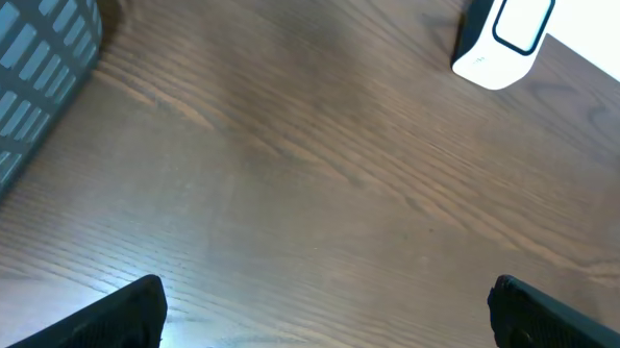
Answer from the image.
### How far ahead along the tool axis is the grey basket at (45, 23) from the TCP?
5.9 inches forward.

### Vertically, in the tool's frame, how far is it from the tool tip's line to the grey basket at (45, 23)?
That's 2.6 inches up, gripper frame.

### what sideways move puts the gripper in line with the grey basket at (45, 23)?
It's 6.6 inches left.

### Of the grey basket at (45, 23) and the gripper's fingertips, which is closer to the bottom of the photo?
The gripper's fingertips are closer to the bottom edge than the grey basket at (45, 23).

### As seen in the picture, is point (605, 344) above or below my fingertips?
Point (605, 344) appears below the fingertips in the picture.

